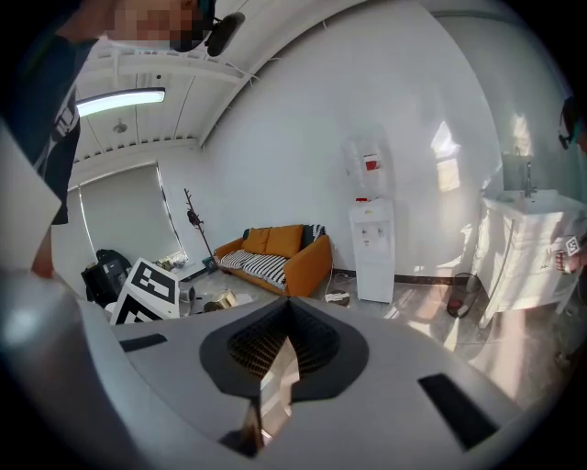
Give me the range from the camera to the spot at (x=181, y=231). (in meters)
Answer:
Around 2.37 meters.
Could you figure out which of the spot at (x=192, y=186) and the spot at (x=297, y=229) is farther away?
Answer:
The more distant is the spot at (x=192, y=186).
From this vantage point, how far off is the spot at (x=213, y=285) (meters)?
Answer:
2.05 meters or so.
